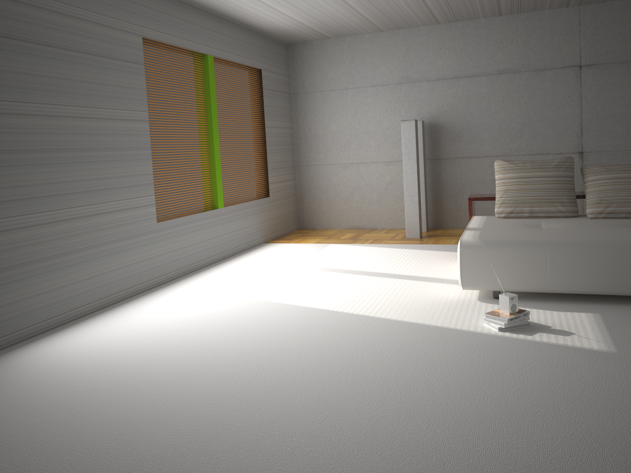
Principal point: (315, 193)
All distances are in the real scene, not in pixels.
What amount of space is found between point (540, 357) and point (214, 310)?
2653 millimetres

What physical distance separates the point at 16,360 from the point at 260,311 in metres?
1.81

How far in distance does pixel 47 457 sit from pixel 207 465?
2.53 ft

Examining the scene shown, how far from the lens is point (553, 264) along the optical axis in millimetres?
4321

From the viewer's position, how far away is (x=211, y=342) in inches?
154

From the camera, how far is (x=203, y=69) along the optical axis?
6.82 m

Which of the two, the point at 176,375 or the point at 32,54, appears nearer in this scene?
the point at 176,375

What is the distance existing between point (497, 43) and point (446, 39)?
0.75 meters

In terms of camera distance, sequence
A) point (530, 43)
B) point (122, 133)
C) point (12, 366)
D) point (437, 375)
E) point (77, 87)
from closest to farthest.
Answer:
point (437, 375) < point (12, 366) < point (77, 87) < point (122, 133) < point (530, 43)

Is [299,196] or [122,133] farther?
[299,196]

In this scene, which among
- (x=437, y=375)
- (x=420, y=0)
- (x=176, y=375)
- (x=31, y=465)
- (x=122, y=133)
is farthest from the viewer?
(x=420, y=0)

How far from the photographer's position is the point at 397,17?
7707 mm

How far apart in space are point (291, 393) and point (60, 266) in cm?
254

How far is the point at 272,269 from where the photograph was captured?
6.26 metres

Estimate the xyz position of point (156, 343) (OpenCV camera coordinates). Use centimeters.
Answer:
(-115, 109, 396)

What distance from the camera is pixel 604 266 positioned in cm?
420

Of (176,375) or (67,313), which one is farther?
(67,313)

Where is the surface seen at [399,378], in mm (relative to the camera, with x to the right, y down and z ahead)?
(482, 1065, 3125)

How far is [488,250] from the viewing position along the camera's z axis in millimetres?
4484

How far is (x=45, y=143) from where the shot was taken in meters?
4.41

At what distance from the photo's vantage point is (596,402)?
2.71 m

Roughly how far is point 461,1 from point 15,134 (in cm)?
546

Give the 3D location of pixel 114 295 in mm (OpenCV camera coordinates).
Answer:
(-1888, 967, 5112)
